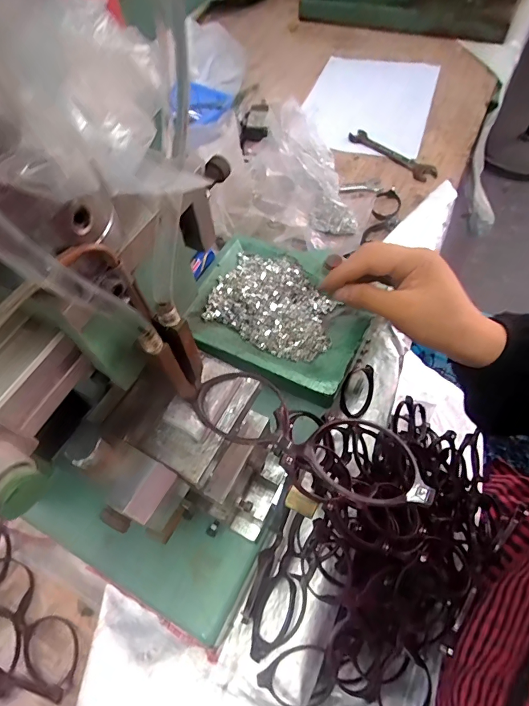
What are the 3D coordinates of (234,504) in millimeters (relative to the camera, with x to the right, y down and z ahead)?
(-24, 119, 319)

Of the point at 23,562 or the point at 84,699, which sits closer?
the point at 84,699

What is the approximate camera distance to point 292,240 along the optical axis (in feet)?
2.02

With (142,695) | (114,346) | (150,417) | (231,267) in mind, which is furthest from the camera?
(231,267)

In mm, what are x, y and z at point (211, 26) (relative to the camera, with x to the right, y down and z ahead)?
(-113, -700, 869)

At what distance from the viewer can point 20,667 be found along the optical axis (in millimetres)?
350

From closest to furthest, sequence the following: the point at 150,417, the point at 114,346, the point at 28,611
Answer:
the point at 114,346
the point at 150,417
the point at 28,611

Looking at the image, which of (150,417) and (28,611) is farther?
(28,611)

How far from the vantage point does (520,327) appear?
0.34 m

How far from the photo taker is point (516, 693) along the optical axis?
0.719 ft

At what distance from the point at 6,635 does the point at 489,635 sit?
41.1 centimetres

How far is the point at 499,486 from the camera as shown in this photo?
0.39 m

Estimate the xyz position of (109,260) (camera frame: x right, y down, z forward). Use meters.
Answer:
(-0.058, -0.034, 0.151)

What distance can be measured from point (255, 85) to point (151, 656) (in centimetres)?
106.8

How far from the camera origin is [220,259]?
50.7 centimetres

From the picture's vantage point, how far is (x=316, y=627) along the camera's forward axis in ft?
1.14

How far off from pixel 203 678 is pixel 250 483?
16.4 centimetres

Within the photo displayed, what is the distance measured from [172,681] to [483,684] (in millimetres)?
235

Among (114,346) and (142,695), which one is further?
(142,695)

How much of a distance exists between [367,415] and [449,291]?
0.567 feet

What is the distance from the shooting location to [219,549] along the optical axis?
33.8 centimetres

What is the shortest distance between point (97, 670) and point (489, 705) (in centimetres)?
29.6

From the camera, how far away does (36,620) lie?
1.224 ft
